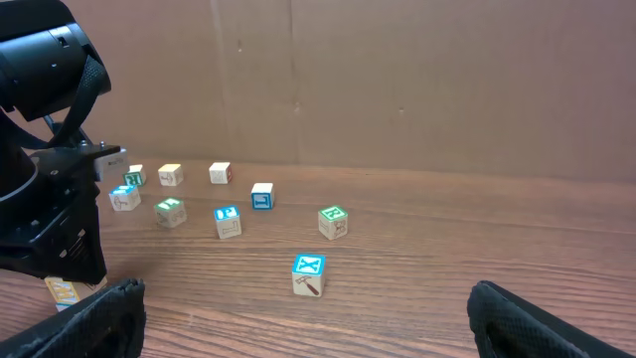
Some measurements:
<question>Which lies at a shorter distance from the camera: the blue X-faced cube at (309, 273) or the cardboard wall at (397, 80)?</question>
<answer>the blue X-faced cube</answer>
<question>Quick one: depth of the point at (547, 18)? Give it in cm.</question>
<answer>approximately 47.0cm</answer>
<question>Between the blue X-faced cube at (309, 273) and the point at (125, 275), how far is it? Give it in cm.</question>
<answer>approximately 22.1cm</answer>
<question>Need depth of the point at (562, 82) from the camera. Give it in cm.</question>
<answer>approximately 50.2cm</answer>
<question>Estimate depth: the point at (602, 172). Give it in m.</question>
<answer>approximately 0.550m</answer>
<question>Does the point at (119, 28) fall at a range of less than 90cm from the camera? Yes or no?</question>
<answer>yes</answer>
